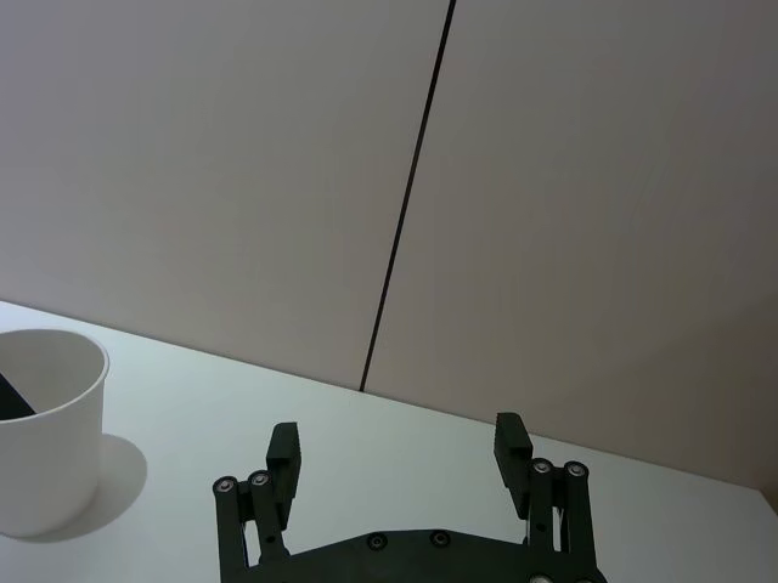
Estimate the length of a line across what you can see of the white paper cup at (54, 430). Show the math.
Actual span ≈ 13.0 cm
Endpoints: (54, 330), (54, 528)
Span in pixels = 528 - 330 = 198 px
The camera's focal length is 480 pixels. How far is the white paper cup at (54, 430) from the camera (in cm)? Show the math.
Depth = focal length × actual span / span in pixels = 480 × 13.0 / 198 = 31.5 cm
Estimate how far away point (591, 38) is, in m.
0.334
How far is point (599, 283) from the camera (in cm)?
41.7
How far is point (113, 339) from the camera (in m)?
0.493
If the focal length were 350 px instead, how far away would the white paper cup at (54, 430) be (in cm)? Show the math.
Depth = focal length × actual span / span in pixels = 350 × 13.0 / 198 = 23.0 cm
